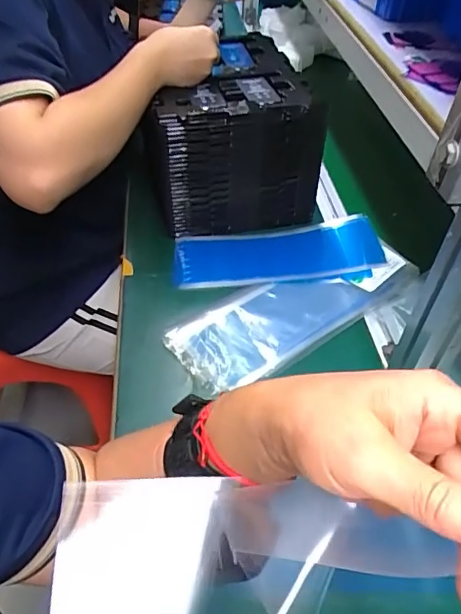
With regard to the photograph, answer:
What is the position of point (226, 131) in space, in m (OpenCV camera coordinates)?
(-0.005, -0.209, 0.572)

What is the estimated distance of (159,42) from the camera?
0.586 m

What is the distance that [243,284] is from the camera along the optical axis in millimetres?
616

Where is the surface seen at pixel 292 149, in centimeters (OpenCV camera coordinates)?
(8.1, -20.5, 62.1)

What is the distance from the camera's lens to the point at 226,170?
619mm

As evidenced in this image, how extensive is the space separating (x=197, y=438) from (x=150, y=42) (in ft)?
1.668

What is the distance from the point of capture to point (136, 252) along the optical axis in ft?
2.127

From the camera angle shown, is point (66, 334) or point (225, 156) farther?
point (66, 334)

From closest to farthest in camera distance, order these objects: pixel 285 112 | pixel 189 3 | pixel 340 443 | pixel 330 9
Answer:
pixel 340 443 → pixel 285 112 → pixel 330 9 → pixel 189 3

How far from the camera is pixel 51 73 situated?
0.491 metres

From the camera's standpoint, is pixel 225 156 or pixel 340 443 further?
pixel 225 156

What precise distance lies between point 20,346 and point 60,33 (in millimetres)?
484

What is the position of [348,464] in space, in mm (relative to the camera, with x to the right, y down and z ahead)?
(47, 63, 194)

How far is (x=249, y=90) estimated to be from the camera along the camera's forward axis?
2.077 ft

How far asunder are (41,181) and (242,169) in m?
0.256

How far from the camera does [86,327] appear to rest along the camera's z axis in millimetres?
759

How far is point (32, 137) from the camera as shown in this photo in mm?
464

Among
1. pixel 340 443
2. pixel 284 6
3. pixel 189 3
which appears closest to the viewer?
pixel 340 443

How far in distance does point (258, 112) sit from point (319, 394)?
17.39 inches

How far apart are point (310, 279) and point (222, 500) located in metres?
0.404

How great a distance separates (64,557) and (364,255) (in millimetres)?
513

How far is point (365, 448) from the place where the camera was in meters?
0.193

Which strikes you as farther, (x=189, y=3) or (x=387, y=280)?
(x=189, y=3)
